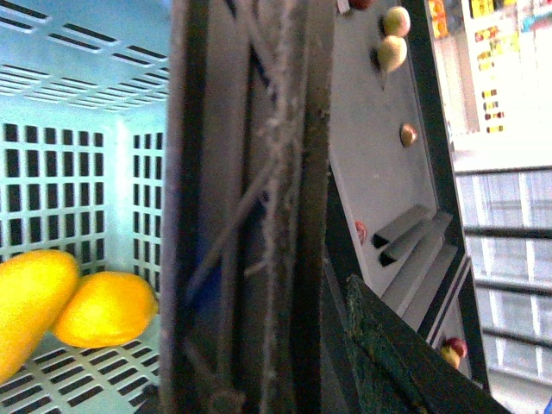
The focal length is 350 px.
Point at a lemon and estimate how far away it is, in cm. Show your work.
Pixel: (108, 308)
Edge pixels: (75, 293), (141, 334)
Span in pixels = √((141 - 75)² + (334 - 293)²) = 78 px
Real span ≈ 6.7 cm
Distance = focal length × real span / span in pixels = 350 × 6.7 / 78 = 30.1 cm
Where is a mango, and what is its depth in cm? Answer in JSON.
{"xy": [30, 302], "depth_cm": 25.0}
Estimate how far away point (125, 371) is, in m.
0.287
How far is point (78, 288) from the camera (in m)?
0.288
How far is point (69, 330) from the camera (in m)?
0.281
